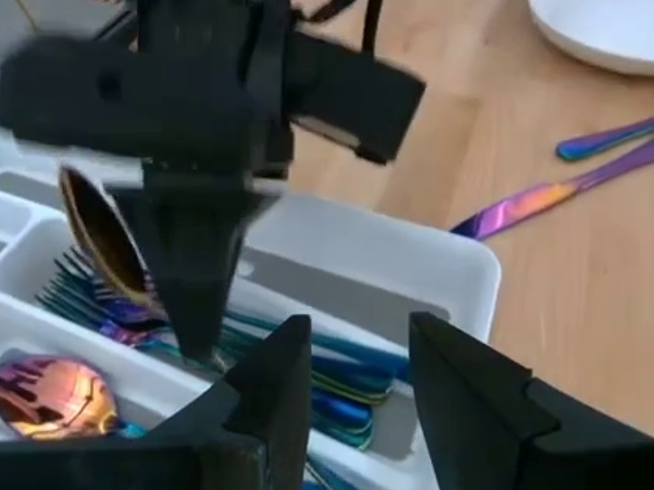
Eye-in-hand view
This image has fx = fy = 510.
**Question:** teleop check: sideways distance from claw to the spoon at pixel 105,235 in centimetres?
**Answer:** Measured left/right from the fingertips, the spoon at pixel 105,235 sits 10 cm left.

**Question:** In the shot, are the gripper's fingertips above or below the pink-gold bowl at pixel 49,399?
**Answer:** In the shot, the gripper's fingertips are above the pink-gold bowl at pixel 49,399.

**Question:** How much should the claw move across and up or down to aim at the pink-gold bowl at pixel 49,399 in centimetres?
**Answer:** Lining up the fingers on the pink-gold bowl at pixel 49,399 means moving them 14 cm left and 9 cm down.

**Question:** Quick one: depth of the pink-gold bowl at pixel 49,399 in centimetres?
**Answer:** The pink-gold bowl at pixel 49,399 is at a depth of 24 cm.

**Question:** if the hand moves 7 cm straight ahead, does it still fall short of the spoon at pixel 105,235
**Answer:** yes

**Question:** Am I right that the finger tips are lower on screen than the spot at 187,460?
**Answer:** No.

